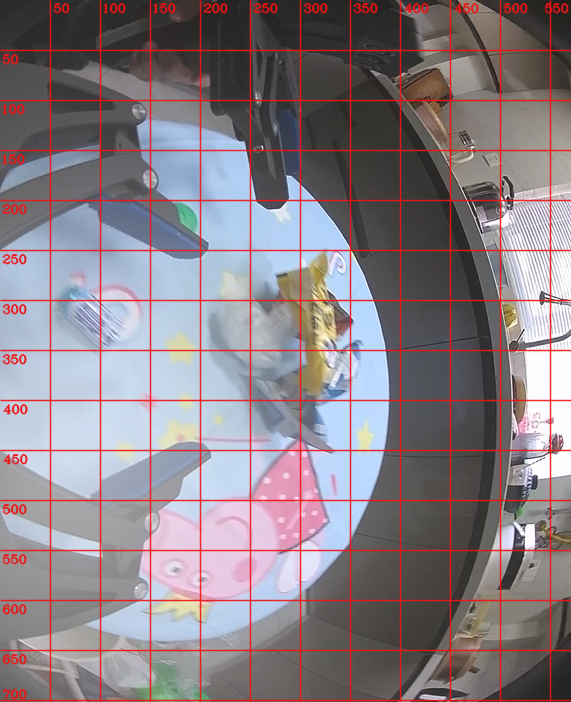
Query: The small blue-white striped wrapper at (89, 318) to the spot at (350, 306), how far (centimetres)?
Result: 32.6 centimetres.
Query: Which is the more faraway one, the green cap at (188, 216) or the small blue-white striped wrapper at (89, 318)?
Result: The green cap.
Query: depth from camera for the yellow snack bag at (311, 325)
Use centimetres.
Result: 19.8 centimetres.
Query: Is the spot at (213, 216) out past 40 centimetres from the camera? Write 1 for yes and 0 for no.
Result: 0
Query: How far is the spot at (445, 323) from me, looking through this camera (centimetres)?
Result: 67.0 centimetres.
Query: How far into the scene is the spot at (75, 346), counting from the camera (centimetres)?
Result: 13.6 centimetres.
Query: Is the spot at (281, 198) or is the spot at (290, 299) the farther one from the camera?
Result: The spot at (290, 299).
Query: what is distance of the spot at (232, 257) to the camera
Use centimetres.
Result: 23.6 centimetres.
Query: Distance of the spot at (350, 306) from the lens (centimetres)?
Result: 37.2 centimetres.
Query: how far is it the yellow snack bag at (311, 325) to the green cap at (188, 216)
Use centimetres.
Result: 13.7 centimetres.
